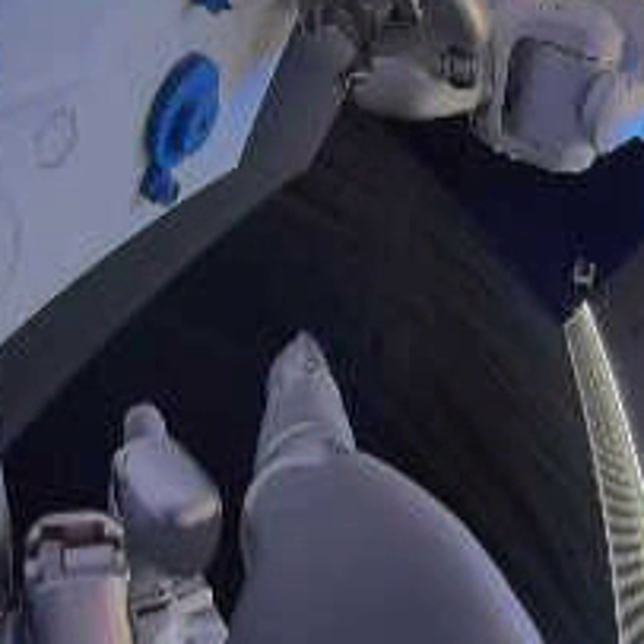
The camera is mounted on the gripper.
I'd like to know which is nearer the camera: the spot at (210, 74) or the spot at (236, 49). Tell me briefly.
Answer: The spot at (210, 74), I think.
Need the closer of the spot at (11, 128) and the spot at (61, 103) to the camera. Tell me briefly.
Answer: That would be the spot at (11, 128).
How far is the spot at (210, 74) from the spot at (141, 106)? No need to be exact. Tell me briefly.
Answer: 5cm
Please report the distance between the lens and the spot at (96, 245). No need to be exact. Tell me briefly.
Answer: I'd estimate 25cm.
